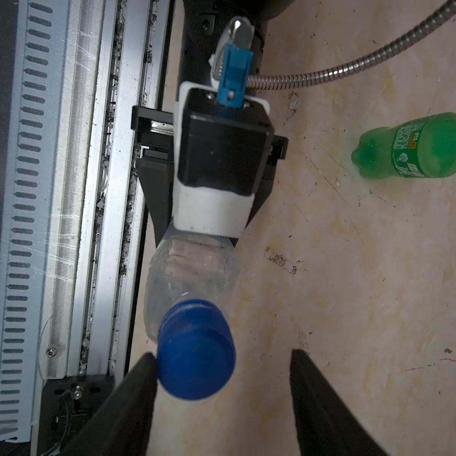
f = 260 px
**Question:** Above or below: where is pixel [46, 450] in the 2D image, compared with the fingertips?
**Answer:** below

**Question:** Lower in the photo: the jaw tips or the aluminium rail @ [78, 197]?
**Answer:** the jaw tips

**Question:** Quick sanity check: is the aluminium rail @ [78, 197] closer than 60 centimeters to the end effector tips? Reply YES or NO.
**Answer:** YES

